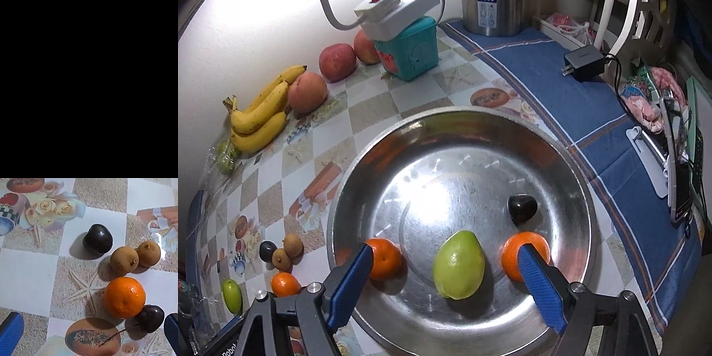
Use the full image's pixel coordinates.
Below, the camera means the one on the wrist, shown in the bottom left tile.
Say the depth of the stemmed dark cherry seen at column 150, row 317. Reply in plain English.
Estimated at 14.0 cm.
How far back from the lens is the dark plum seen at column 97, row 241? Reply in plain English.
That's 15.5 cm.
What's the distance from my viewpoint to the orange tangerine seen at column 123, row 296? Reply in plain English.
Maybe 13.2 cm.
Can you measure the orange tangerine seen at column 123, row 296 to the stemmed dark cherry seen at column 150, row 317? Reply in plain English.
They're about 3.5 cm apart.
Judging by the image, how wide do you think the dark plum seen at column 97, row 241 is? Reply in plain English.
About 2.7 cm, judging by the image.
